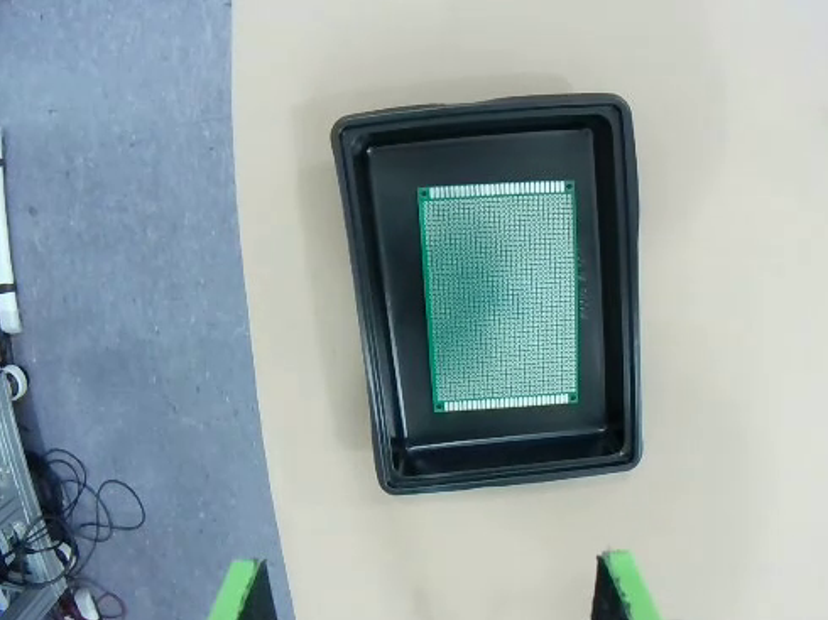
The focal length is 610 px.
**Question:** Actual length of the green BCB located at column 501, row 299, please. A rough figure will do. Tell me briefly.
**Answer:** Probably 12 cm.

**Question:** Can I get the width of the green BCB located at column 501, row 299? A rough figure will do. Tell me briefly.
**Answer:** About 8 cm across.

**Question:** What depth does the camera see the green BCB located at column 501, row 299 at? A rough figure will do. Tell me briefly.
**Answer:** About 31 cm from the camera.

